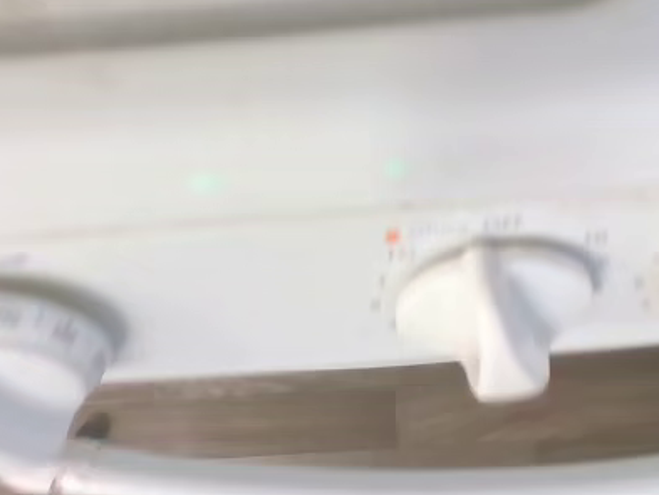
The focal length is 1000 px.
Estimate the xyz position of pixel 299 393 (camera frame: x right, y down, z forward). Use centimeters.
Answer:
(-3.4, 16.2, 111.9)

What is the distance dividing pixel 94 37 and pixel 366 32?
6.0 cm

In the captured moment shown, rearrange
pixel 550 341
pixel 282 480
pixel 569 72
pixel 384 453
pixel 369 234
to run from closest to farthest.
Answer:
pixel 569 72 < pixel 369 234 < pixel 550 341 < pixel 282 480 < pixel 384 453

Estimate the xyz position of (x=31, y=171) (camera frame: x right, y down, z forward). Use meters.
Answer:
(-0.064, -0.016, 0.213)

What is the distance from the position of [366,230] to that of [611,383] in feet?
3.128

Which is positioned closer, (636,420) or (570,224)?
(570,224)

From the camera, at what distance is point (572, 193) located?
0.767 ft

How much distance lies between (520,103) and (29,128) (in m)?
0.103

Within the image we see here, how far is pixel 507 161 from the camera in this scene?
22.2cm

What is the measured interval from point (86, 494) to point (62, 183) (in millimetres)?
165

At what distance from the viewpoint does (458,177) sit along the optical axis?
22.4 centimetres

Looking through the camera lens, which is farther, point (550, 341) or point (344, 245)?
point (550, 341)

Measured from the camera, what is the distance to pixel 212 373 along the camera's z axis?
30.3 centimetres

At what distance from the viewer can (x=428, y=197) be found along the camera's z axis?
0.749 ft

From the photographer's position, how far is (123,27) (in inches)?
8.66

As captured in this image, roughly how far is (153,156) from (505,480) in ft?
0.644

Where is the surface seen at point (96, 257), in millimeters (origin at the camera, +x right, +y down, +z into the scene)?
(-56, 2, 238)

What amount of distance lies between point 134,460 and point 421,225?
0.537ft

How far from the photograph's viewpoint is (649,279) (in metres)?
0.271

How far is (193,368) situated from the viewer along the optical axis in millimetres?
298

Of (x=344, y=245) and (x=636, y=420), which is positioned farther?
(x=636, y=420)

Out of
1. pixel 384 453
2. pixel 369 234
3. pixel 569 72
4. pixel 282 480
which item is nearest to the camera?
pixel 569 72

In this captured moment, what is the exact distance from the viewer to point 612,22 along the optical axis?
8.41 inches
